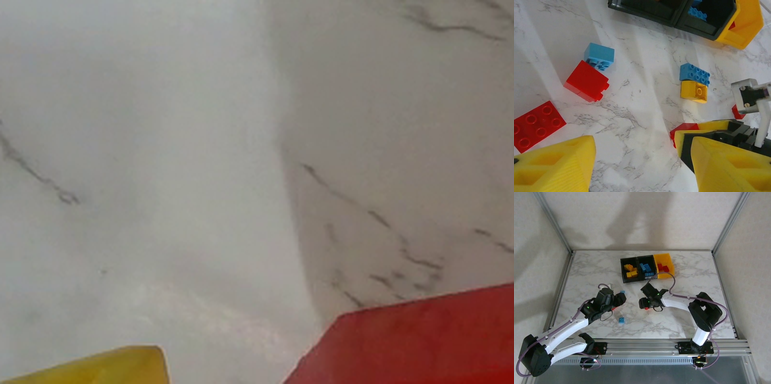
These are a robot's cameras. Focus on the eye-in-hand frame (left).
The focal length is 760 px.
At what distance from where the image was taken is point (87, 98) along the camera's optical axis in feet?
0.429

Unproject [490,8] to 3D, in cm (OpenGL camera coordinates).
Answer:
(3.3, 2.6, -10.2)

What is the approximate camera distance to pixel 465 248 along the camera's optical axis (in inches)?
4.35

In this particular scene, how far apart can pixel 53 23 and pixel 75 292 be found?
0.151 ft

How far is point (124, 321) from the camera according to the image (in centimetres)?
13.7

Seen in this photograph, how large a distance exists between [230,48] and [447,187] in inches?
1.57

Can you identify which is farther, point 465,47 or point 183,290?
point 183,290

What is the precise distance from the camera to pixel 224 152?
0.403 ft

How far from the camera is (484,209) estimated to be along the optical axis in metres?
0.108

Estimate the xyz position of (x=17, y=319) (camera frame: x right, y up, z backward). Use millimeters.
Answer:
(-41, -22, -145)

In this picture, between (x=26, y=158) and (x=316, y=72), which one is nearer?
(x=316, y=72)

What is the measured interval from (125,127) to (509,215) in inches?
2.49

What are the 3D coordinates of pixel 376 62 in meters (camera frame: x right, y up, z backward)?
(0.018, 0.019, -0.110)

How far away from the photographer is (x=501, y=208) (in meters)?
0.107

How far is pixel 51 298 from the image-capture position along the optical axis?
0.141 metres

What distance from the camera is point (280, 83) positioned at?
0.117 meters

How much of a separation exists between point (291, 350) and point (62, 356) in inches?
1.68

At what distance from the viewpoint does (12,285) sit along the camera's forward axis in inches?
5.68

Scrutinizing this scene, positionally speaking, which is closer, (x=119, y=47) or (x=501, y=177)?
(x=501, y=177)

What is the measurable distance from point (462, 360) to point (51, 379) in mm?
46

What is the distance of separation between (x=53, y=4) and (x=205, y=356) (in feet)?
0.208
